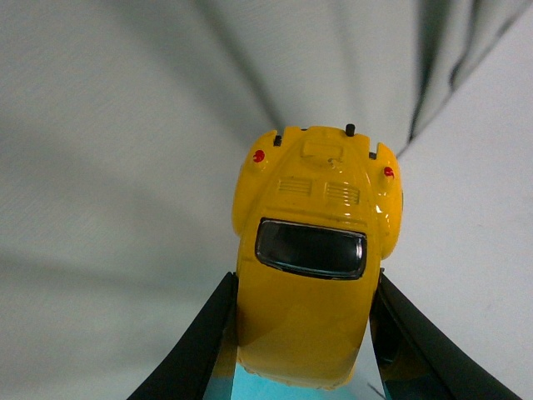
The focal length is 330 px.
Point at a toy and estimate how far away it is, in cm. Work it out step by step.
Pixel: (319, 199)
Endpoints: (238, 256), (387, 256)
Span in pixels = 387 - 238 = 149 px
Physical span: about 3.9 cm
Distance from the camera = focal length * physical span / span in pixels = 330 * 3.9 / 149 = 8.6 cm
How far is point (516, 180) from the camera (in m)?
0.347
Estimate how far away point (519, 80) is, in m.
0.382
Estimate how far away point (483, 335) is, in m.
0.310
